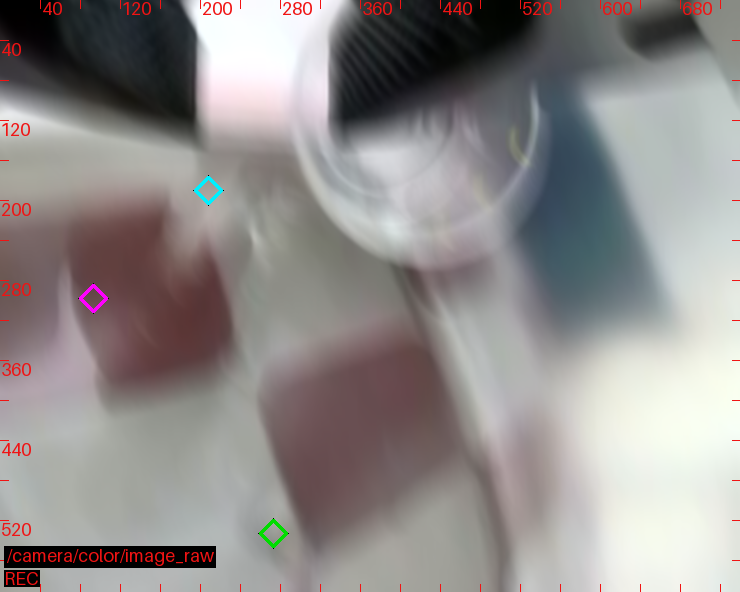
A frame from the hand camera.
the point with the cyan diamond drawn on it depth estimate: 0.118 m
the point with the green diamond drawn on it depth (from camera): 0.090 m
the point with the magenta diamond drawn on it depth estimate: 0.080 m
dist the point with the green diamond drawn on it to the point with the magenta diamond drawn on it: 0.091 m
